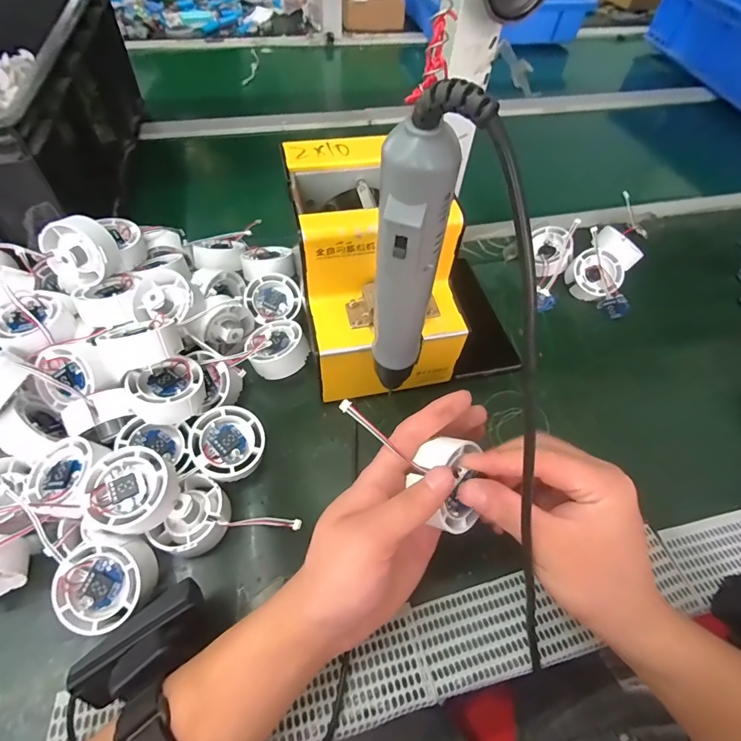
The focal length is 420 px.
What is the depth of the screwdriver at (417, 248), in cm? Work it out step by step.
Edge pixels: (478, 85), (382, 385)
Actual span across the view: about 16.3 cm
Span in the image = sqrt((478 - 382)^2 + (385 - 85)^2) = 315 px
Depth = focal length * actual span / span in the image = 420 * 16.3 / 315 = 21.7 cm
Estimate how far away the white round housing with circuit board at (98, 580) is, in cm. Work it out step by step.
Edge pixels: (51, 583), (157, 583)
Actual span across the view: about 6.9 cm
Span in the image = 157 - 51 = 106 px
Depth = focal length * actual span / span in the image = 420 * 6.9 / 106 = 27.3 cm
